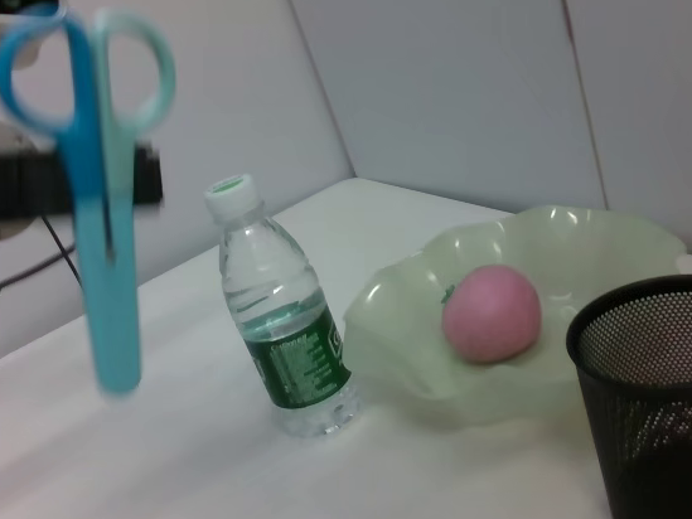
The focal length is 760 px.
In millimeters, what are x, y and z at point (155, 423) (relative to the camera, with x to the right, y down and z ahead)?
(-148, 128, 590)

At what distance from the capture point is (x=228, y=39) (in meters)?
0.874

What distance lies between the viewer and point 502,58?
2.101 feet

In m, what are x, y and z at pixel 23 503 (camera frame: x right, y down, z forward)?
(-0.234, 0.177, 0.553)

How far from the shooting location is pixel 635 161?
0.574 meters

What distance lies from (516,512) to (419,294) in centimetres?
20.4

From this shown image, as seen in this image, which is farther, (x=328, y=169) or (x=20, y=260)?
(x=328, y=169)

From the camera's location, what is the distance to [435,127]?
2.529ft

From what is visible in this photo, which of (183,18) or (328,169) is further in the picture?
(328,169)

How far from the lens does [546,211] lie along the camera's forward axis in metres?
0.561

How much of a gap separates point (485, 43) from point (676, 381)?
1.217 feet

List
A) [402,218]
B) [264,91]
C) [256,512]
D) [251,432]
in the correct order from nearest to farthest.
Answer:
[256,512]
[251,432]
[402,218]
[264,91]

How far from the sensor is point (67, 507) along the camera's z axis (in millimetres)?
530

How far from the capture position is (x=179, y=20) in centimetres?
84.6

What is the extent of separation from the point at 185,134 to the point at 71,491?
46.0 cm

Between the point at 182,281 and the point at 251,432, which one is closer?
the point at 251,432

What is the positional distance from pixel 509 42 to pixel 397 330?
0.258 metres

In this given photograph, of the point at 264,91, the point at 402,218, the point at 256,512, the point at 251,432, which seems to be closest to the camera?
the point at 256,512

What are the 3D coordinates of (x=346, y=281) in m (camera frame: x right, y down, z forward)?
(0.000, 0.021, 0.707)

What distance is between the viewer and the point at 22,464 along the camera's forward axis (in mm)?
603

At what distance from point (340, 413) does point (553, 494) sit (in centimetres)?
15.2

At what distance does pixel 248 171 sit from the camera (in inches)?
36.51

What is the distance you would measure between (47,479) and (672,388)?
46.3 cm
